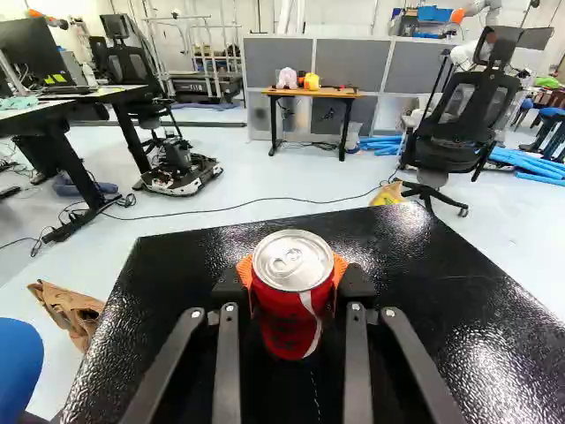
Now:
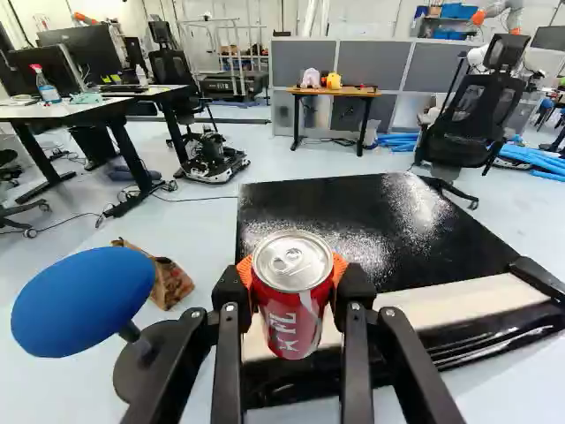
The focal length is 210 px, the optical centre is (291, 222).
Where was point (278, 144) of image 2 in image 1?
[255, 149]
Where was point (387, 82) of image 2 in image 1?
[368, 83]
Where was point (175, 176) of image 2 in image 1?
[134, 188]
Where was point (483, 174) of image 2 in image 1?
[472, 180]
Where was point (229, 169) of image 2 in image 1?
[197, 179]
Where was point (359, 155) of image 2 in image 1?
[341, 159]
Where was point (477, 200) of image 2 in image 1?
[466, 207]
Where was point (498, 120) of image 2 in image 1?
[489, 122]
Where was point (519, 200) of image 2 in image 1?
[507, 205]
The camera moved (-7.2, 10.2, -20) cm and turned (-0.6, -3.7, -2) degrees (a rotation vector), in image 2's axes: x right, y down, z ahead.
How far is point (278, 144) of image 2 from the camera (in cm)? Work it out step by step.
Match in image 1: (255, 149)
Lens distortion: small
Corrected for the turn = (255, 149) rotated by (0.6, 3.7, 2) degrees = (271, 146)
Disparity in x = 271 - 278 = -7 px, too small to triangulate
Estimated depth ≈ 301.7 cm
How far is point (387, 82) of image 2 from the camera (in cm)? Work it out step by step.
Match in image 1: (368, 83)
Lens distortion: small
Corrected for the turn = (368, 83) rotated by (0.6, 3.7, 2) degrees = (389, 79)
Disparity in y = 79 - 82 = -3 px, too small to triangulate
Estimated depth ≈ 260.5 cm
